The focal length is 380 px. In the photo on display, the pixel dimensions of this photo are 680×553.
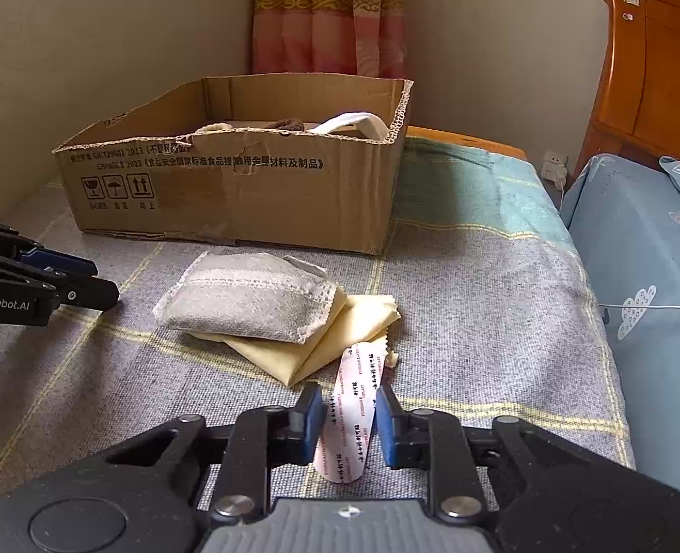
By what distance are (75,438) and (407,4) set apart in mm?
1276

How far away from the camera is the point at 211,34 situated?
2.096 feet

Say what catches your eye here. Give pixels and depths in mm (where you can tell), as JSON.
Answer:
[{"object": "folded yellow cloth", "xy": [342, 328], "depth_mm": 189}, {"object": "cable", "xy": [671, 307]}, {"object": "white-and-pink plaster strip", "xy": [354, 405], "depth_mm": 152}, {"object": "grey fabric pouch", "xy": [249, 302], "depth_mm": 177}]

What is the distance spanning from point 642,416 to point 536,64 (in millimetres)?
1042

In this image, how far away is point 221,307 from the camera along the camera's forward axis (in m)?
0.177

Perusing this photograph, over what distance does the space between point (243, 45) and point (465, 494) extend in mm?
947

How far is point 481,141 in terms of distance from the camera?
45.3 cm

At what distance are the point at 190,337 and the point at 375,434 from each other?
112 millimetres

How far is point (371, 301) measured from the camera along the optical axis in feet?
0.676

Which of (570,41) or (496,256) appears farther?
(570,41)

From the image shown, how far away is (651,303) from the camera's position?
1.698ft

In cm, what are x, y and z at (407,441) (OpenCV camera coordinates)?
(1.7, 4.1, 9.0)

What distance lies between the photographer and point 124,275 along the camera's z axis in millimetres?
234

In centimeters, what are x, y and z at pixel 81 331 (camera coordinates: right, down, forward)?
(-15.8, 3.0, 19.5)

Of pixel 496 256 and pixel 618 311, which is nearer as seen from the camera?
pixel 496 256

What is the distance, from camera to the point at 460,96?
3.620 feet

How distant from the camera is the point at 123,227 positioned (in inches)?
10.27

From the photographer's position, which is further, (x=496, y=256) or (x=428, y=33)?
(x=428, y=33)
